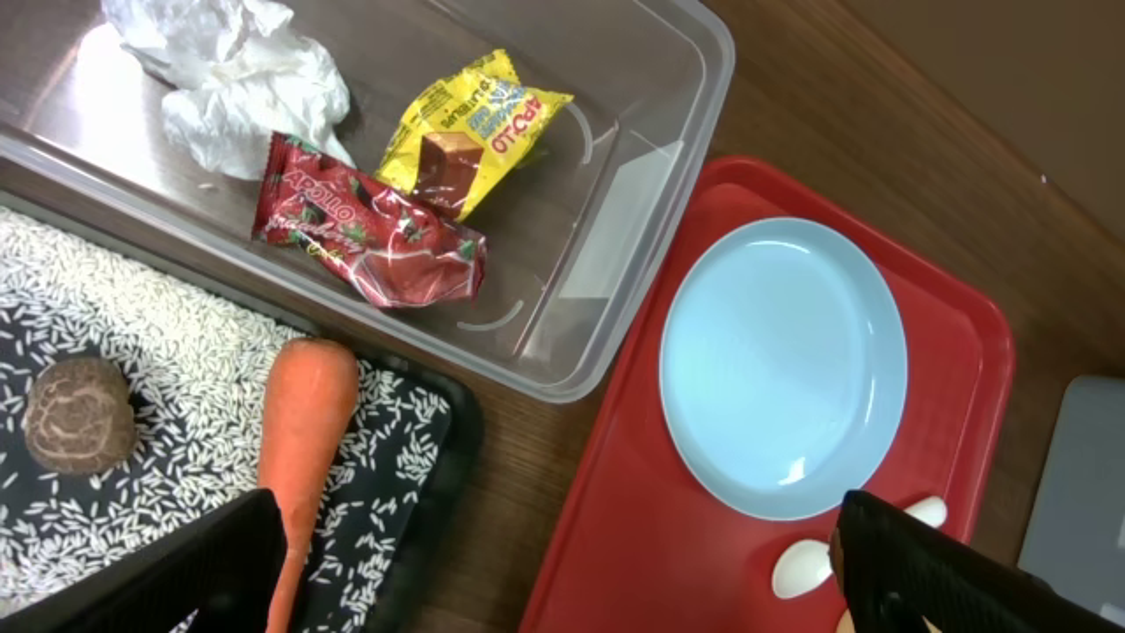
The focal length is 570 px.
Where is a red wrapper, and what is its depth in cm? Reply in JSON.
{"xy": [399, 252], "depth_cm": 26.2}
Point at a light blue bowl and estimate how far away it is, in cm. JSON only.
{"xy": [783, 345], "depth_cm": 37.0}
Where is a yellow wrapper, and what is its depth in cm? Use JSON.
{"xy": [479, 116], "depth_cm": 27.7}
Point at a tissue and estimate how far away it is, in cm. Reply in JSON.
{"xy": [255, 78], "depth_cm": 24.7}
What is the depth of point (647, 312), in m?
0.34
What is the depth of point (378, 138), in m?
0.29
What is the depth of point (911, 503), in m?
0.40
